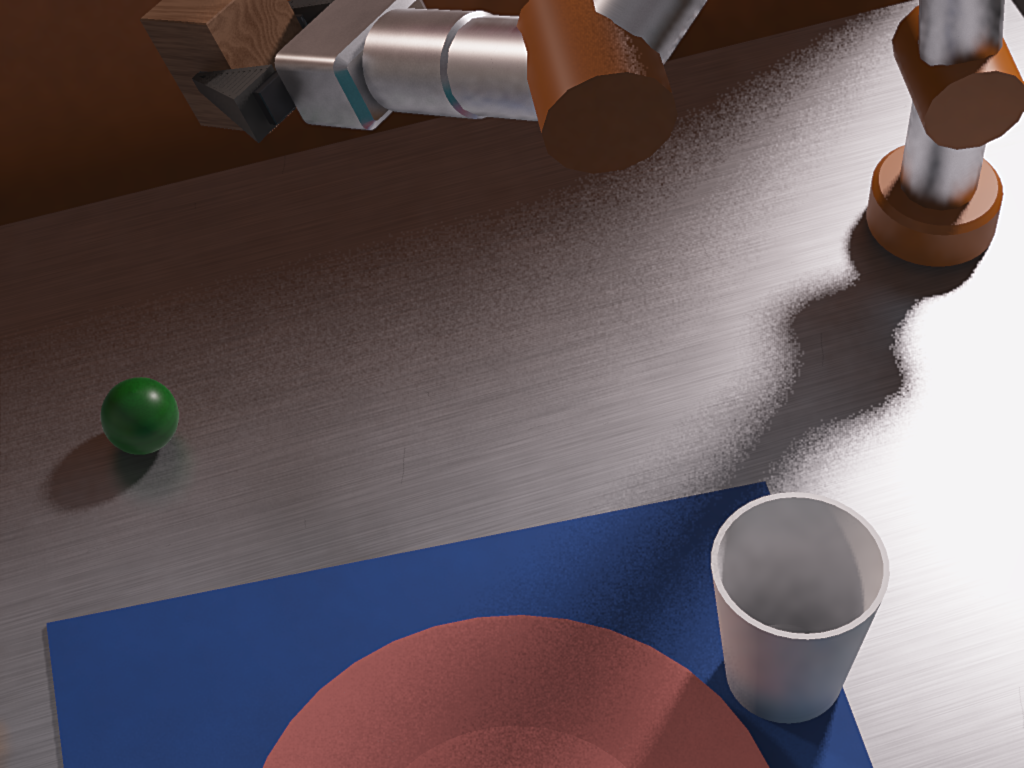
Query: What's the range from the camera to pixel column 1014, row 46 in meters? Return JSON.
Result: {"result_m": 1.47}
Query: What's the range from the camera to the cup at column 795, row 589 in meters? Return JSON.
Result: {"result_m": 1.16}
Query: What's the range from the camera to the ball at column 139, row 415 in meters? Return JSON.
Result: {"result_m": 1.24}
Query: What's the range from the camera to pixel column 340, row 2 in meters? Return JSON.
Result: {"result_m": 1.11}
